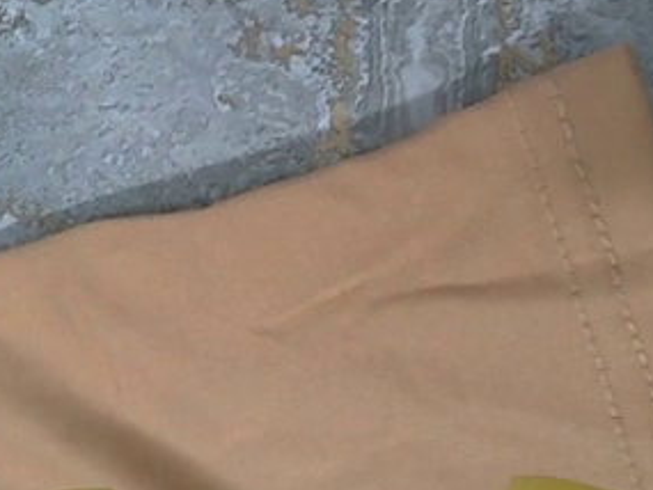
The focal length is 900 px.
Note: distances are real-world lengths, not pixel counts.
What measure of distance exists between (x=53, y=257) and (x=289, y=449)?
0.059 m

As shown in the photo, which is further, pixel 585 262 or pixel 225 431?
pixel 225 431

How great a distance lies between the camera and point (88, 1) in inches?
6.25

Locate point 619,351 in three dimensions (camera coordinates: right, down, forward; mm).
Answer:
(45, 16, 139)

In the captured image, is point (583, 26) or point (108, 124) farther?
point (108, 124)

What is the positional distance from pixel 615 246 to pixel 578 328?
0.015 m

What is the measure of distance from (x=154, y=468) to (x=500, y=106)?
0.331ft

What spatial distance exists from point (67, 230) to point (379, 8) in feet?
0.249

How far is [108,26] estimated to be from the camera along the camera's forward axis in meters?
0.158

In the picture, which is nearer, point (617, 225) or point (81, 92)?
point (617, 225)

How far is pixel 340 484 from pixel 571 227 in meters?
0.064

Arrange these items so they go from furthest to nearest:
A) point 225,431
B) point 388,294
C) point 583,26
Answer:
point 225,431
point 388,294
point 583,26

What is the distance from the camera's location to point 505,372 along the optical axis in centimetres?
14.7

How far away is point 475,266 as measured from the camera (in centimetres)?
14.5

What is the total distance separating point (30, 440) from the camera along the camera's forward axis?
191 mm

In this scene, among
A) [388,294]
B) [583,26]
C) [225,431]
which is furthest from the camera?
[225,431]

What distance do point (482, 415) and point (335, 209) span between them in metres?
0.042

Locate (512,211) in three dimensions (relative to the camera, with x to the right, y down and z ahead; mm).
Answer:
(29, -5, 139)

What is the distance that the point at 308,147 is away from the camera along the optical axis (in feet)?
0.493

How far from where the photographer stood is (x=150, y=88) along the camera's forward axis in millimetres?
158

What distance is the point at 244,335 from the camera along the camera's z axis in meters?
0.164

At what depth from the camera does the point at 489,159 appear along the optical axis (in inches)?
5.28

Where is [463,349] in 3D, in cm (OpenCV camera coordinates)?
(2.2, 1.7, 14.9)
